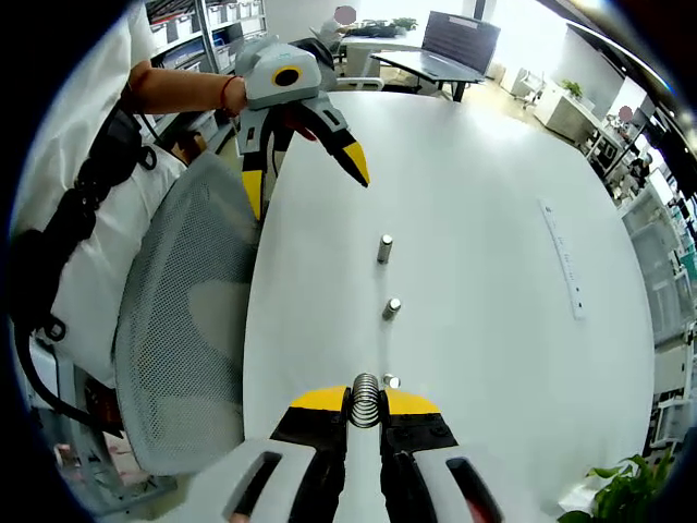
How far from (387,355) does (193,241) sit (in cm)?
30.8

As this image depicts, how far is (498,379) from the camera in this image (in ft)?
0.861

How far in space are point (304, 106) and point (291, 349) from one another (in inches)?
11.45

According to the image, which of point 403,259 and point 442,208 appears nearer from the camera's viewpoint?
point 403,259

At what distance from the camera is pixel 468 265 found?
1.074ft

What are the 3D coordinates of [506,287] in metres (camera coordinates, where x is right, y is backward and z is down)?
(0.236, -0.314, 0.014)

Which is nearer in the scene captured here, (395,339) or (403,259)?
(395,339)

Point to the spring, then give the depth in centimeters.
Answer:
(364, 400), 9.8 centimeters

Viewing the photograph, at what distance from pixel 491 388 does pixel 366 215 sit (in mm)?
324

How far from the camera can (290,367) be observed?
0.891 ft

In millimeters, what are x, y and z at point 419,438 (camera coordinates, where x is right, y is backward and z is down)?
(21, -65, 56)

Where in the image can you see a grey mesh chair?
(179, 328)

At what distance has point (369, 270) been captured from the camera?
0.322 meters

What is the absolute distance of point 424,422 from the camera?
0.243 ft

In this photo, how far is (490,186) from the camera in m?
0.396

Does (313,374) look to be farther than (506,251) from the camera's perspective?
No

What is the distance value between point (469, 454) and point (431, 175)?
443 mm

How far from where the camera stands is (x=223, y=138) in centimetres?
139.9

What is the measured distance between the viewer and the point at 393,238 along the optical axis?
1.123 feet
